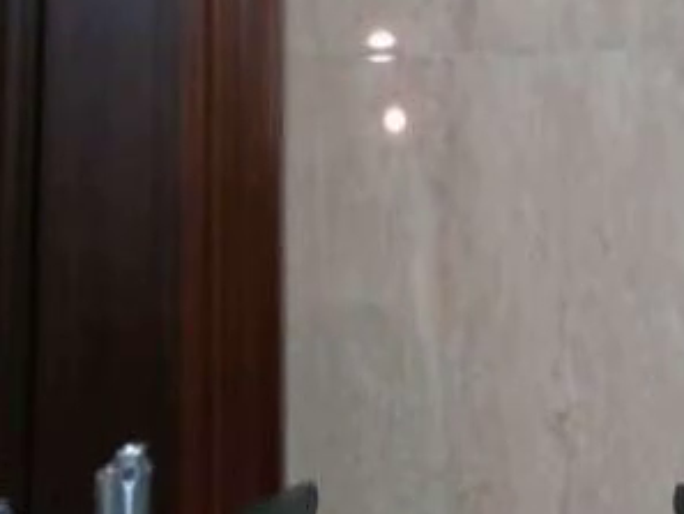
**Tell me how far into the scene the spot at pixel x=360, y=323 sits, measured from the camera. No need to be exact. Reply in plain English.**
It's 36 cm away.

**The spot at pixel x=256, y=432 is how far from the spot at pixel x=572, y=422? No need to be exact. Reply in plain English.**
It's about 15 cm.

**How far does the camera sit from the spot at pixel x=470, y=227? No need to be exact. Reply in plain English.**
36 cm or so.

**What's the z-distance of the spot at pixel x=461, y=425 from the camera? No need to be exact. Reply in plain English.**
I'd say 35 cm.

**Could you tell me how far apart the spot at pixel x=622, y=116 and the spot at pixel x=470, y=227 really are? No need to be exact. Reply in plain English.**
About 9 cm, straight-line.

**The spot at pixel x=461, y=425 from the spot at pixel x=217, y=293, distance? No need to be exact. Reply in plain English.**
Approximately 12 cm.

